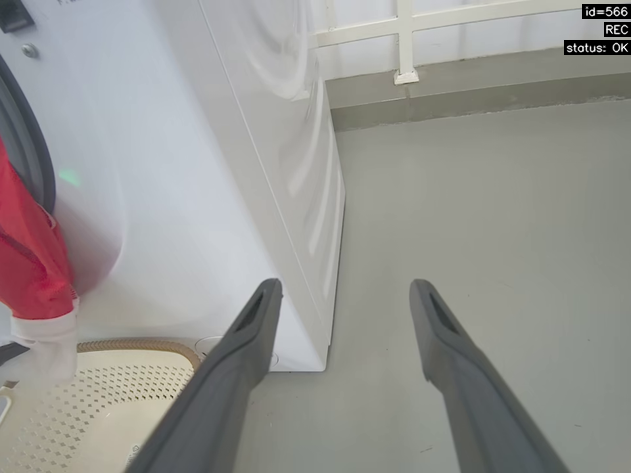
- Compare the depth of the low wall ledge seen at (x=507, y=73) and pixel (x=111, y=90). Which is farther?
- My answer is the low wall ledge seen at (x=507, y=73).
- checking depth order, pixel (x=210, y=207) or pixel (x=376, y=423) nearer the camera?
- I'd say pixel (x=210, y=207).
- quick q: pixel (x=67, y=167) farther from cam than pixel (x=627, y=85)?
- Nope
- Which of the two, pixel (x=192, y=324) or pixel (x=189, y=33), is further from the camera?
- It's pixel (x=192, y=324).
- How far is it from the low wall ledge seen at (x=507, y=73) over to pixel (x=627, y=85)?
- Estimated: 30.3 cm.
